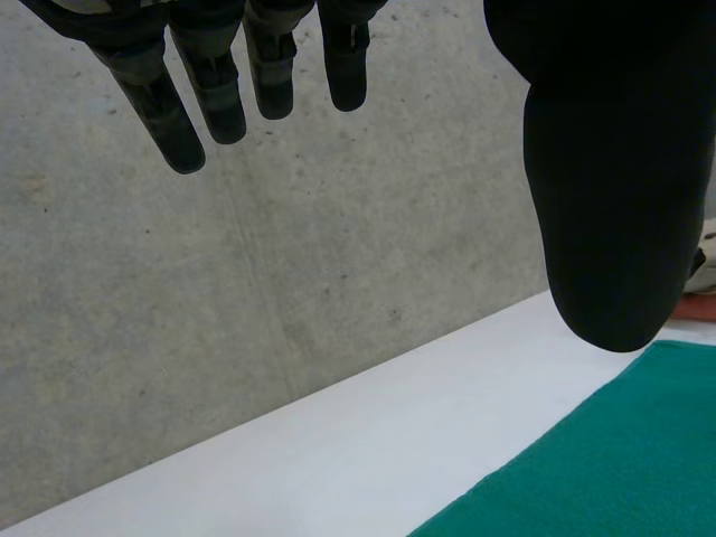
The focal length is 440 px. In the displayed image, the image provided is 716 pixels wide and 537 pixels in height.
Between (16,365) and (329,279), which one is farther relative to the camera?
(329,279)

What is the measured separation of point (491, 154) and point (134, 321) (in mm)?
720

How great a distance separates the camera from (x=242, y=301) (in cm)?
67.9

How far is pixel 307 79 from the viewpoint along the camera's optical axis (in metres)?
0.726

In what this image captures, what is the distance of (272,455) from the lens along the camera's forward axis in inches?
21.23

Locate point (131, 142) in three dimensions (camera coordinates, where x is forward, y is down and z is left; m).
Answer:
(0.612, -0.182, 0.320)

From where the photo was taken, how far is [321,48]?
0.737 meters

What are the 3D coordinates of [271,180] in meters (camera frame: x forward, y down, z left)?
(0.700, -0.146, 0.140)

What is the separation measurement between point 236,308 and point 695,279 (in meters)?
0.618

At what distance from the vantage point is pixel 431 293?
2.723 feet

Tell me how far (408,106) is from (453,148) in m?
0.121

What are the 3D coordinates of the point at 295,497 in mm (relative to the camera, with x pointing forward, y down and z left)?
(435, 224, 63)

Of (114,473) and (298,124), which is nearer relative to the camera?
(114,473)

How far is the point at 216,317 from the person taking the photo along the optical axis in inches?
26.05

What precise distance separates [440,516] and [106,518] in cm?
39.8

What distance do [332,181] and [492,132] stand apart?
0.378 m

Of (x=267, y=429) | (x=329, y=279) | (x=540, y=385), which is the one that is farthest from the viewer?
(x=329, y=279)

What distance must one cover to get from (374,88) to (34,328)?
2.093 feet

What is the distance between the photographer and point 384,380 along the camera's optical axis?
685 millimetres

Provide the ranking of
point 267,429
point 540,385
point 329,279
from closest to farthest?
point 540,385 → point 267,429 → point 329,279

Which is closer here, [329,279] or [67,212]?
[67,212]

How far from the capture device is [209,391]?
0.657 metres

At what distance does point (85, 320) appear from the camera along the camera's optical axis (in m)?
0.588
